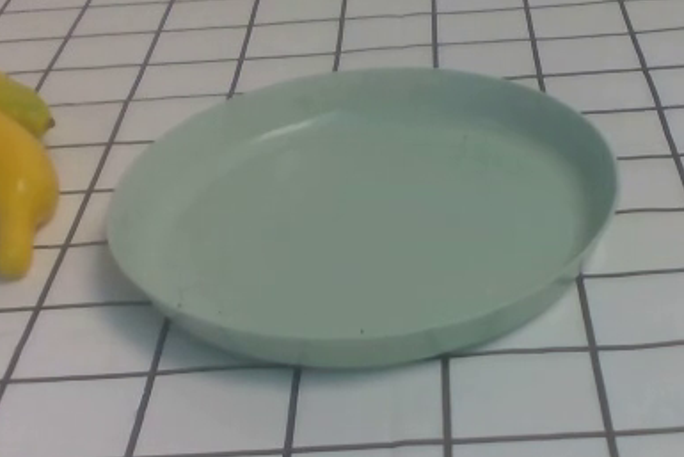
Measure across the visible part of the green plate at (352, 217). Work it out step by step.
Real size ≈ 18.1 cm
Edge pixels: (109, 218), (608, 218)
Size in the image = 608 - 109 = 499 px
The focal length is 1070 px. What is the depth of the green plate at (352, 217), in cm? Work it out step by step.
Distance from the camera = focal length * real size / size in the image = 1070 * 18.1 / 499 = 38.8 cm
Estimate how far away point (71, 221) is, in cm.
42.7
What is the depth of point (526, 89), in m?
0.449
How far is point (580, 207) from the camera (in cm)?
40.6
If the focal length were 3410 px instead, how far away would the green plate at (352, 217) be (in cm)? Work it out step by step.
Distance from the camera = focal length * real size / size in the image = 3410 * 18.1 / 499 = 123.7 cm
